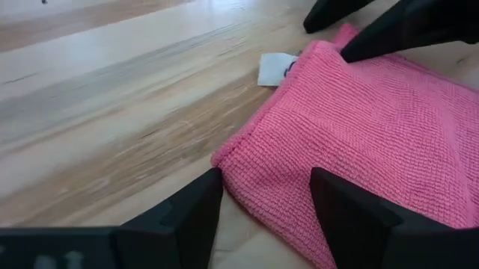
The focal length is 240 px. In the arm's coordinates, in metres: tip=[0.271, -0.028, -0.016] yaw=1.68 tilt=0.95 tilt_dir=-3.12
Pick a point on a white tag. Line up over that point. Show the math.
White tag: pixel (273, 69)
Where the gripper would land: (264, 179)
Offset right in the image ≈ 0.010 m
Offset up in the image ≈ 0.076 m
Image right, in the arm's axes = (cos(yaw), sin(yaw)) = (cos(1.68), sin(1.68)) = (-0.109, 0.994)
Image up, in the arm's axes = (-sin(yaw), cos(yaw)) = (-0.994, -0.109)
Move = offset right × image right + offset up × image up = 0.010 × (-0.109, 0.994) + 0.076 × (-0.994, -0.109) = (-0.077, 0.002) m
Goal = tip + move = (0.271, -0.028) + (-0.077, 0.002) = (0.194, -0.026) m
Distance to move = √((-0.077)² + 0.002²) = 0.077 m
Lined up to begin with (within 0.02 m)? 0.077 ≥ 0.02, so no
